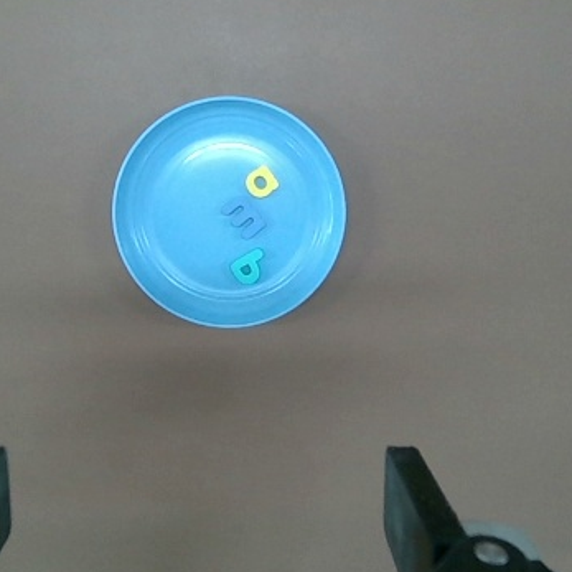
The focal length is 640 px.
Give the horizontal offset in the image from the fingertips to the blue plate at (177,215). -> 0.044 m to the left
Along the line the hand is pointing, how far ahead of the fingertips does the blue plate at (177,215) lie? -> About 0.398 m
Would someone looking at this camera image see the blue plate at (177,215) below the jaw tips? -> No
